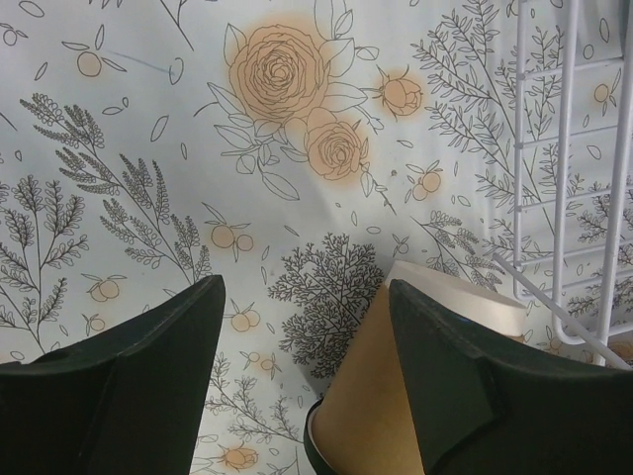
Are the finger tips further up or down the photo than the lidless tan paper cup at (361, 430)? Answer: up
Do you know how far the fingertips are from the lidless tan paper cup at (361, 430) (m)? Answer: 0.065
